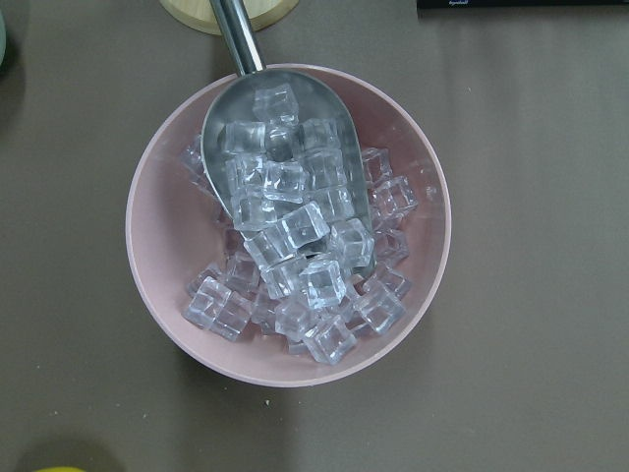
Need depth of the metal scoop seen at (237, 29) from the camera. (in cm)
About 26.7cm.
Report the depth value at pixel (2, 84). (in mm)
Estimated at 400mm.
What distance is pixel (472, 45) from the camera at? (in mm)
It's about 387mm away.
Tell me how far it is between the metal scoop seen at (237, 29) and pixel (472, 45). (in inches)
About 8.6in apart.
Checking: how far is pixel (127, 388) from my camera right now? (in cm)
Depth: 36.5cm.
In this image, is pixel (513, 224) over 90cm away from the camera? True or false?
false
